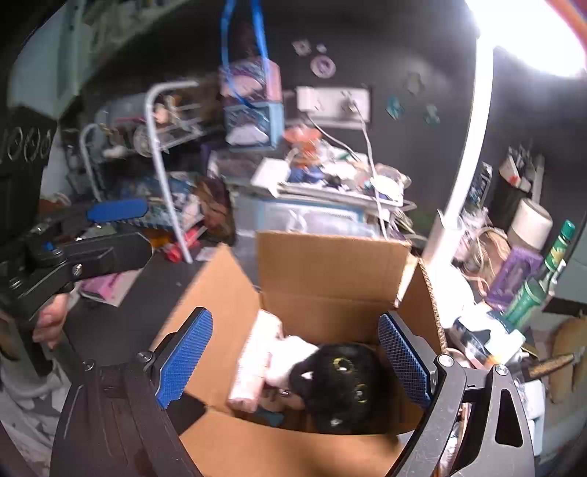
**Question:** How far is the white lamp post at (466, 146) from where the picture was taken in mm? Return JSON.
**Answer:** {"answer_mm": 221}

**Question:** Where in the image do you see a black furry plush toy, and how far from the camera (in mm)? Return JSON.
**Answer:** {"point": [341, 389], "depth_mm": 150}

**Question:** Camera-to-spot at pixel (308, 351) range in mm? Return JSON.
**Answer:** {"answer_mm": 213}

